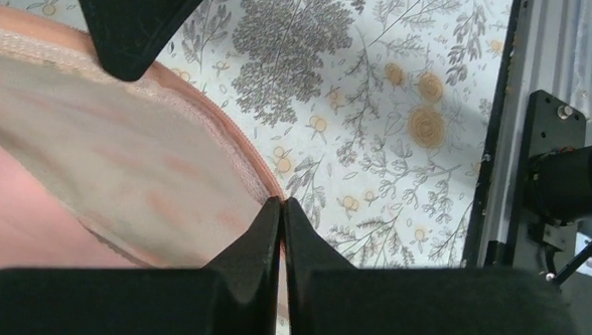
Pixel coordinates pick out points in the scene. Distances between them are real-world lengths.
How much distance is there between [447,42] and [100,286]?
1.445 ft

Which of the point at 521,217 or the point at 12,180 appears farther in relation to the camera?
the point at 521,217

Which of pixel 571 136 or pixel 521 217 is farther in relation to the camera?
pixel 571 136

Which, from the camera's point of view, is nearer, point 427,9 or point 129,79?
point 129,79

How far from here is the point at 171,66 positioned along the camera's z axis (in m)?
0.320

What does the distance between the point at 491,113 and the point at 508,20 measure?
11.8 cm

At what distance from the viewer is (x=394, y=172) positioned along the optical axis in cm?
36.9

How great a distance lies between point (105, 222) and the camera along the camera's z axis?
0.267 metres

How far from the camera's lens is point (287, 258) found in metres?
0.097

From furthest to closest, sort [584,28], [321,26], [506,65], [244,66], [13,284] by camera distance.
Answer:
1. [584,28]
2. [506,65]
3. [321,26]
4. [244,66]
5. [13,284]

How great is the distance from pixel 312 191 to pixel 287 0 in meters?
0.167

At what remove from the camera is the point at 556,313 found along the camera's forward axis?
0.110 ft

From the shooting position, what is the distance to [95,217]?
0.872 ft

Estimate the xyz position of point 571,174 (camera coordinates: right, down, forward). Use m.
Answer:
(0.233, 0.006, 0.368)

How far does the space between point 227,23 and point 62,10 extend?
0.119 metres

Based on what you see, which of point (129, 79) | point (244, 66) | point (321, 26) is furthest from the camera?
point (321, 26)

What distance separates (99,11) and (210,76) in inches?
7.97

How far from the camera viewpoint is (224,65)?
33.5cm

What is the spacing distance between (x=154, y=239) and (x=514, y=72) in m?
0.388

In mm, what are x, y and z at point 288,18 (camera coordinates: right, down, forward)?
(-7, -127, 364)

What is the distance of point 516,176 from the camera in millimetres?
412

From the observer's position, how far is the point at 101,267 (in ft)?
0.871

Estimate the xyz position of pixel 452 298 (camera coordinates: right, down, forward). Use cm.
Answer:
(1.2, 1.0, 3.4)
